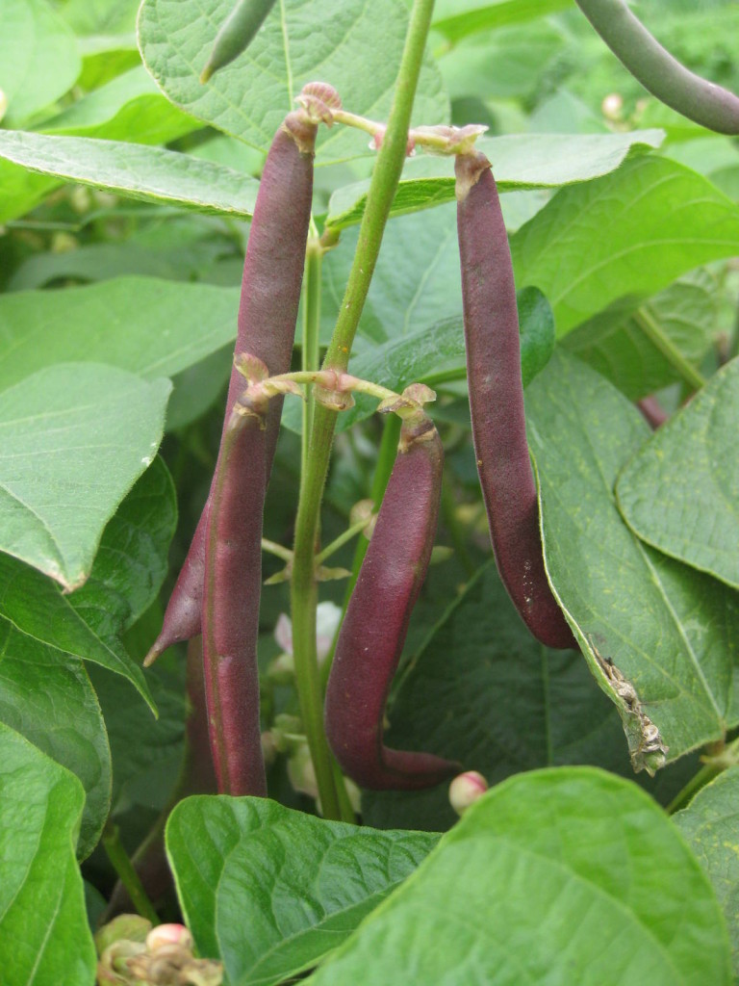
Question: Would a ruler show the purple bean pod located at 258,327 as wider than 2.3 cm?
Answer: No.

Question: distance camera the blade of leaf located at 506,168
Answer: 38 cm.

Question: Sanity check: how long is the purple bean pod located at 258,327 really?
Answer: 12 cm.

